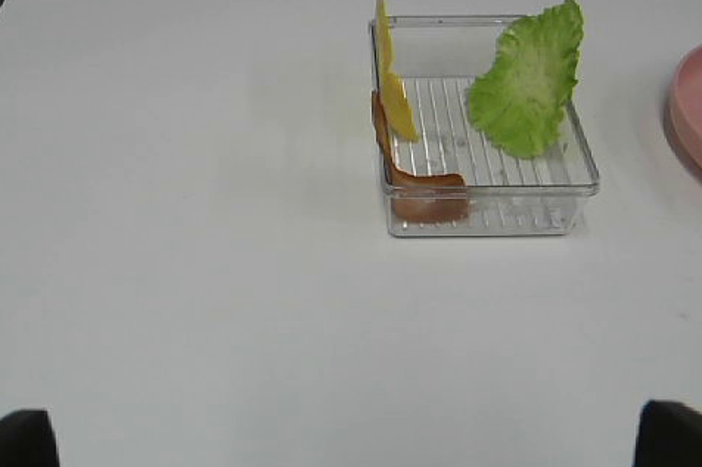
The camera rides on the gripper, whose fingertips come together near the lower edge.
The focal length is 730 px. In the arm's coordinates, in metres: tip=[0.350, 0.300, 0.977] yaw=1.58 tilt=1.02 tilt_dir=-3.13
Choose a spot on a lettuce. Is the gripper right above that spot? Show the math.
Lettuce: pixel (528, 77)
Where the gripper would land: below the image
Gap right in the image ~ 0.132 m
Gap up in the image ~ 0.368 m
Image right, in the arm's axes = (cos(yaw), sin(yaw)) = (cos(1.58), sin(1.58)) = (-0.009, 1.000)
Image up, in the arm's axes = (-sin(yaw), cos(yaw)) = (-1.000, -0.009)
Move = gap right * image right + gap up * image up = 0.132 * (-0.009, 1.000) + 0.368 * (-1.000, -0.009) = (-0.369, 0.129) m
New position = tip + move = (0.350, 0.300) + (-0.369, 0.129) = (-0.019, 0.429) m
Length of the move = sqrt((-0.369)**2 + 0.129**2) = 0.391 m
Lined up (within 0.02 m)? 0.391 >= 0.02, so no
